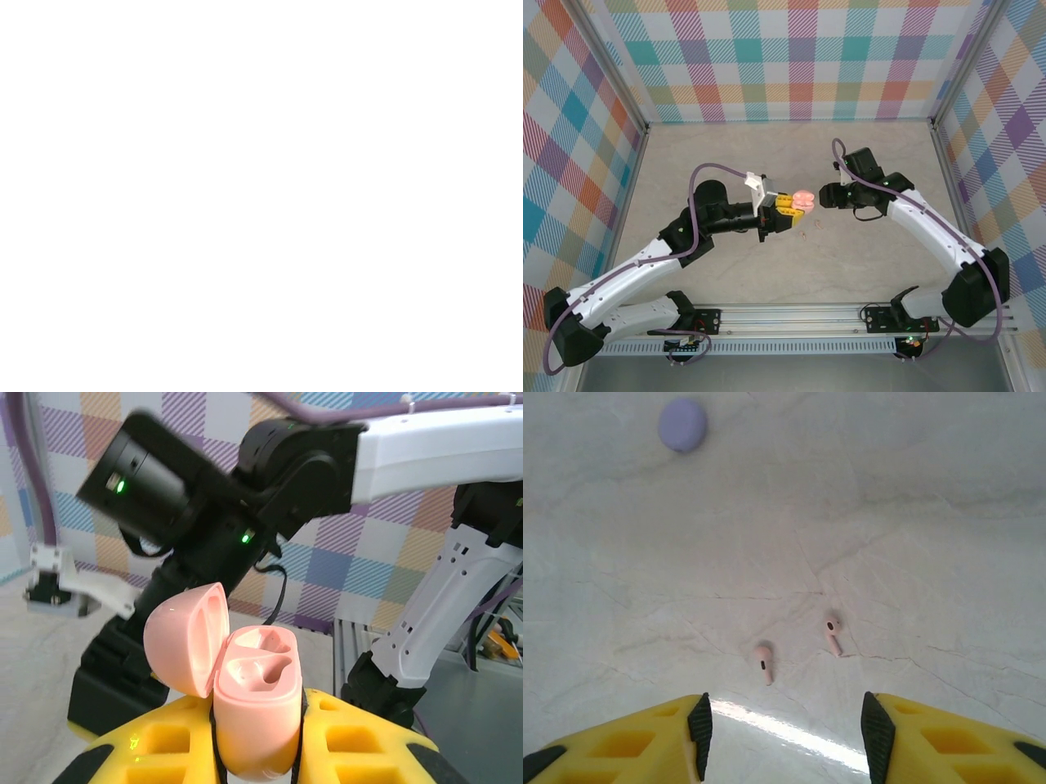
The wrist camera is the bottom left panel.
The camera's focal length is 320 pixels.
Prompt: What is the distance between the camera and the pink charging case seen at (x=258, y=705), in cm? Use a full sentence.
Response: The camera sees the pink charging case seen at (x=258, y=705) at a depth of 6.4 cm.

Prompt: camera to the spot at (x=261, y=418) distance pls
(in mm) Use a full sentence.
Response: The distance between the lens and the spot at (x=261, y=418) is 597 mm.

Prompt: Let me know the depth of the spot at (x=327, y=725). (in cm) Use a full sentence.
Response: The range from the camera to the spot at (x=327, y=725) is 6.8 cm.

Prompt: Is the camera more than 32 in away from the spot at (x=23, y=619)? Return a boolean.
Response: false

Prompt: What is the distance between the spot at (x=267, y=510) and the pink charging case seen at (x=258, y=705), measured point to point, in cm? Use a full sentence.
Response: Taking depth into account, the spot at (x=267, y=510) and the pink charging case seen at (x=258, y=705) are 14.9 cm apart.

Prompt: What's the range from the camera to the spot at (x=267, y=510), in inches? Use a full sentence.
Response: The spot at (x=267, y=510) has a depth from the camera of 7.7 in.

